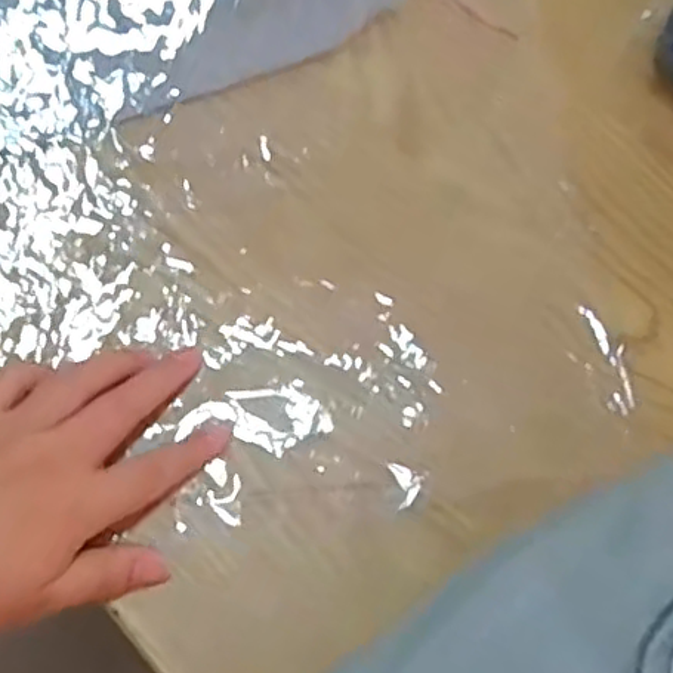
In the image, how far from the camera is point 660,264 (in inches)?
17.78

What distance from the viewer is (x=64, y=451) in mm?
332

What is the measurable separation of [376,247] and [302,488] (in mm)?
123

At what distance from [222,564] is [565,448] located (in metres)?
0.158

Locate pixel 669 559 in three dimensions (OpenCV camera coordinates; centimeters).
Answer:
(9.8, 6.7, 27.1)

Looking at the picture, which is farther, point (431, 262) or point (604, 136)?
point (604, 136)

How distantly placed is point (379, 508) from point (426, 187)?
0.538 ft

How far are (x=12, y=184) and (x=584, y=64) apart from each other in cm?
31.2

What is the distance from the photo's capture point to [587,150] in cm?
46.7

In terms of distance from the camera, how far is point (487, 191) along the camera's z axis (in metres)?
0.445

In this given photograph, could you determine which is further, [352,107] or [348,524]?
[352,107]

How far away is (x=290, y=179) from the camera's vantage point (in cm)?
42.6

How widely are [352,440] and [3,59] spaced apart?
0.241m

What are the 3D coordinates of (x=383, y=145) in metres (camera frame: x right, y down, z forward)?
(0.023, -0.098, 0.445)

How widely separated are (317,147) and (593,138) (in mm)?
148

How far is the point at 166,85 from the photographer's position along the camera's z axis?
42.7 cm

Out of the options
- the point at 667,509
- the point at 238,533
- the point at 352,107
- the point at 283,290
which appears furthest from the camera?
the point at 352,107

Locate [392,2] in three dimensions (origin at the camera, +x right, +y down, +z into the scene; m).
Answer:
(0.029, -0.178, 0.464)

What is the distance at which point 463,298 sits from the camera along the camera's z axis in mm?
417

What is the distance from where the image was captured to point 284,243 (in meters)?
0.414

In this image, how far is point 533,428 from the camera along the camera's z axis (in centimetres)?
39.6

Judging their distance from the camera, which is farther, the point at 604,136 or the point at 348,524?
the point at 604,136

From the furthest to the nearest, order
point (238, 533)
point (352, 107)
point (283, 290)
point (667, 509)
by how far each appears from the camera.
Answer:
point (352, 107)
point (283, 290)
point (238, 533)
point (667, 509)
